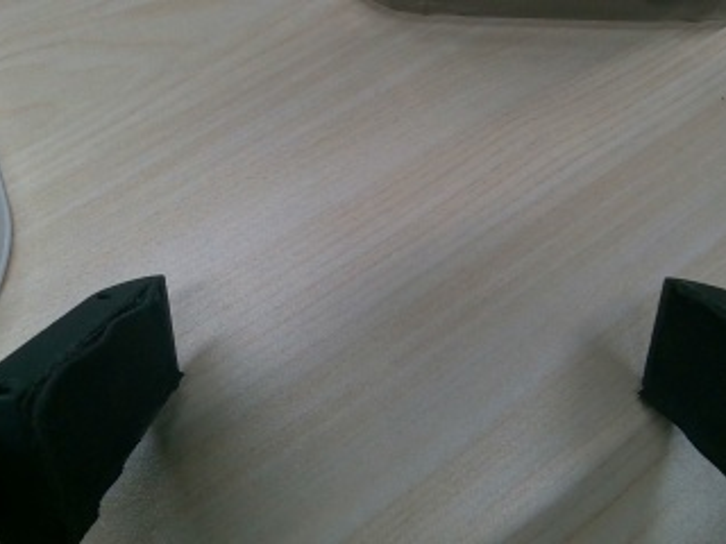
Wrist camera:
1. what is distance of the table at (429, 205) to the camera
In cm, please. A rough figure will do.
12 cm
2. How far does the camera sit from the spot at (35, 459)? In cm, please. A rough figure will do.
6 cm
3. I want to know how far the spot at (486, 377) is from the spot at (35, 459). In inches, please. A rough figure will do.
3 in
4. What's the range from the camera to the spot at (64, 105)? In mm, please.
134 mm
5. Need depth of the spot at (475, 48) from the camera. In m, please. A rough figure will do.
0.14 m
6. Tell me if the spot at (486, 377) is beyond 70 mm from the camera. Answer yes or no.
yes
